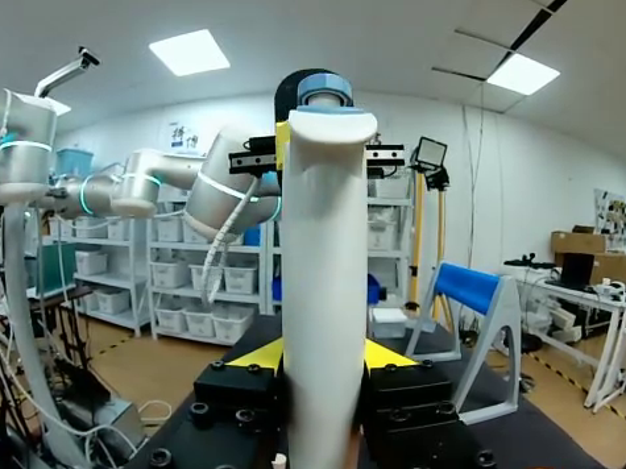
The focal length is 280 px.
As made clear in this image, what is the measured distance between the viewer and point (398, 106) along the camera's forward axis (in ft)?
8.742

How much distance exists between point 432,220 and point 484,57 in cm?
168.3

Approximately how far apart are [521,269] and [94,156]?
5285 millimetres

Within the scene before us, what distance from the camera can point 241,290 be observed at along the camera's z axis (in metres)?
2.313

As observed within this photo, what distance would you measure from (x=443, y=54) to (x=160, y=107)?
3.204 m

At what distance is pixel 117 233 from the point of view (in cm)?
230.3

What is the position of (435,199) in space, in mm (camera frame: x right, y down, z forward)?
(1226, -356, 2592)

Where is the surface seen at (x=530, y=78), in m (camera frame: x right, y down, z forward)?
(2.018, -1.492, 1.695)

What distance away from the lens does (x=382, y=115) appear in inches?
105.35

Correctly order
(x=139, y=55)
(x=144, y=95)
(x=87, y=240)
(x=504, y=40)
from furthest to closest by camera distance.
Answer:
(x=144, y=95), (x=87, y=240), (x=139, y=55), (x=504, y=40)

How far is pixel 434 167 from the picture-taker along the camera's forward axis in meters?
2.011

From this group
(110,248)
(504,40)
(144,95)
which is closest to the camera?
(504,40)

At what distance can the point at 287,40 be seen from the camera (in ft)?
6.113

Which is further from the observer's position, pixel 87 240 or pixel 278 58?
pixel 87 240

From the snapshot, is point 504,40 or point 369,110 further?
point 369,110

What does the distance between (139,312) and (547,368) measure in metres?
3.879

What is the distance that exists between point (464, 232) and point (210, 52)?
118.46 inches

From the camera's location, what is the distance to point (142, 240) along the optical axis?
8.208 ft

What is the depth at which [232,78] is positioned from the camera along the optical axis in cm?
245.4

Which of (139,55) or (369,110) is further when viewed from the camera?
(369,110)

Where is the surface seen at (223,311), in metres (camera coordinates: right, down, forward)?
(-0.817, 0.694, 2.369)

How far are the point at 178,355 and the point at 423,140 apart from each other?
264.2 cm

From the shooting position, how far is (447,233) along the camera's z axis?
8.566ft
